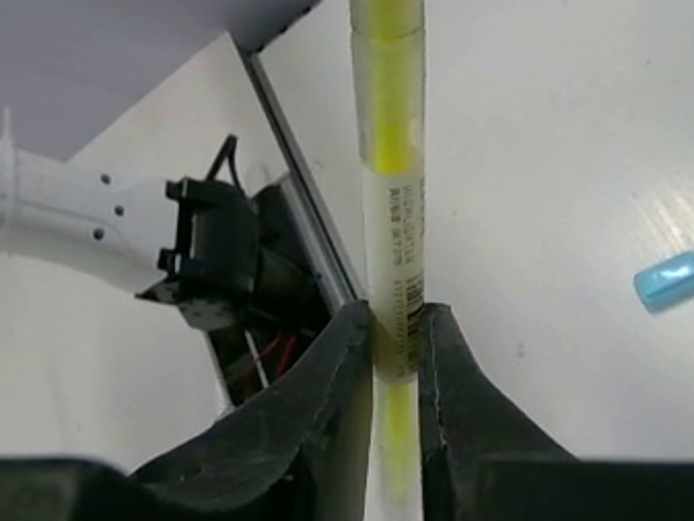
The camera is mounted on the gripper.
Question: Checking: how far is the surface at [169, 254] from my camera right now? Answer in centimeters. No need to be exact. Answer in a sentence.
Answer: It's roughly 51 cm from the lens.

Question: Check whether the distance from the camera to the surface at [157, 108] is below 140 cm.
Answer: Yes

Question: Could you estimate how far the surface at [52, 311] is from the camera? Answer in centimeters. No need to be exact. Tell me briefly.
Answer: Roughly 80 cm.

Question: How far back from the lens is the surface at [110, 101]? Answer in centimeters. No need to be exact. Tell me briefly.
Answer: Roughly 81 cm from the viewpoint.

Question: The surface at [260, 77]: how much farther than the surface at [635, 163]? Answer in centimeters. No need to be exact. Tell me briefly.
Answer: by 23 cm

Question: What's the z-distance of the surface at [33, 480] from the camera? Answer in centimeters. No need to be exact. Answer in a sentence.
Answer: Its depth is about 4 cm.

